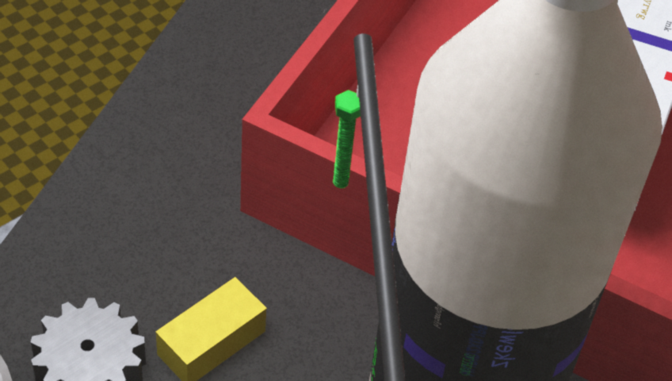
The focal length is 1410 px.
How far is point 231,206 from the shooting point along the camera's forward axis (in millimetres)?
760

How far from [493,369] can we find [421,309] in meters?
0.039

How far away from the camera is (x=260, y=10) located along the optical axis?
2.796 feet

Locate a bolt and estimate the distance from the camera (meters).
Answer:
(345, 136), 0.418 meters

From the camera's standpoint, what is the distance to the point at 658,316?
646 mm

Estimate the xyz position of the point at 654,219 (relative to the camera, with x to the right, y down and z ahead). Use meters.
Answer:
(0.174, 0.016, 0.770)

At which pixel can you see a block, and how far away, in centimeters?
[211,331], 68.5 centimeters

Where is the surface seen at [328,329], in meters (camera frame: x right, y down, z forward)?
(-0.004, 0.070, 0.716)

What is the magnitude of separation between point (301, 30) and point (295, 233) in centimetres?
15.3

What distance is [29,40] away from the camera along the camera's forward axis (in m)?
2.048

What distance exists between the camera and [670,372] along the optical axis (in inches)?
26.37

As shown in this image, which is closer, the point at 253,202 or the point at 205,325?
the point at 205,325

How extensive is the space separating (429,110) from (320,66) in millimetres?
259

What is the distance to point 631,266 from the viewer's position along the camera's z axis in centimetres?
74.9

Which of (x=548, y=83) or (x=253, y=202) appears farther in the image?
(x=253, y=202)

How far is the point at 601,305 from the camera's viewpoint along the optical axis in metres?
0.661

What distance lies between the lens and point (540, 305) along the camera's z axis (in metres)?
0.526

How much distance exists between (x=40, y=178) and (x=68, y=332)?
4.088 feet

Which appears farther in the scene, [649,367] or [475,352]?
[649,367]
